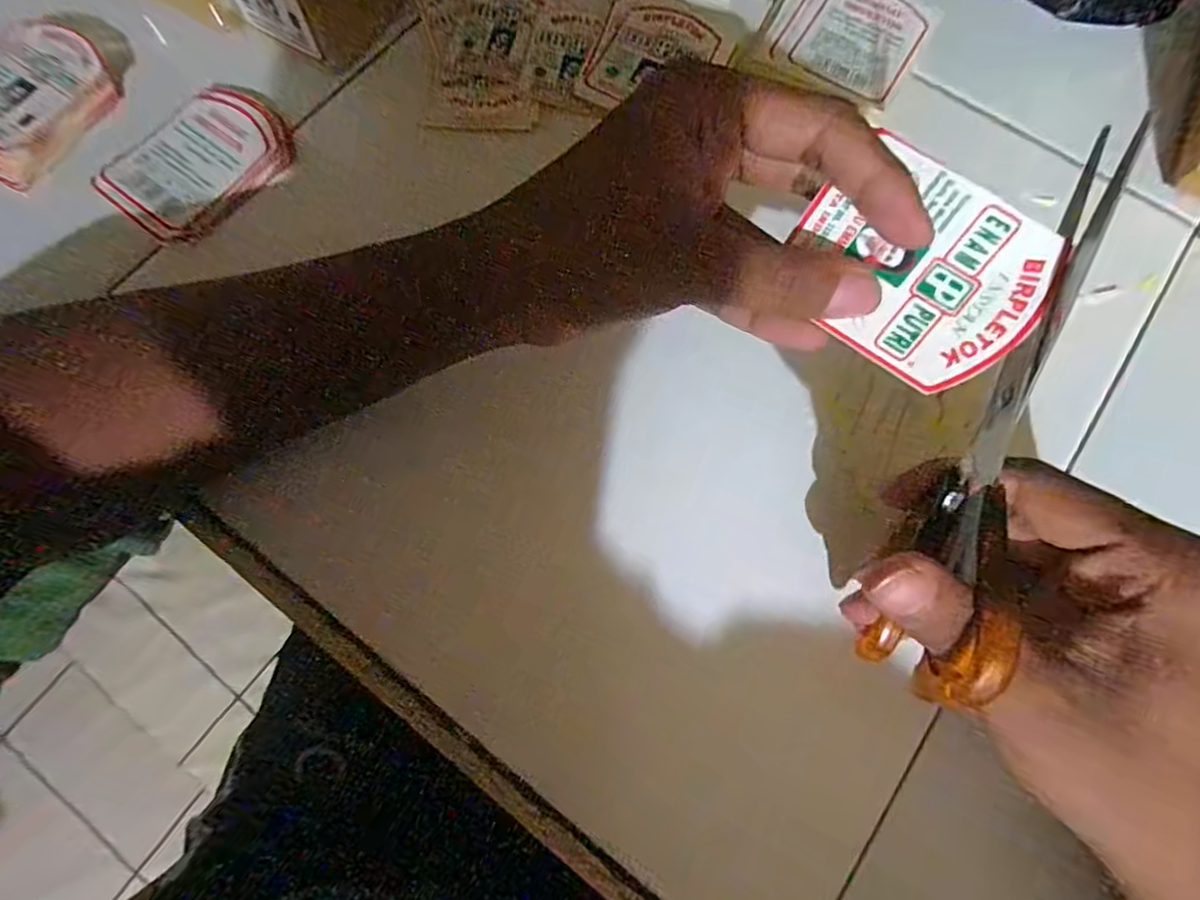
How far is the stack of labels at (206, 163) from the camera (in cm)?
27.6
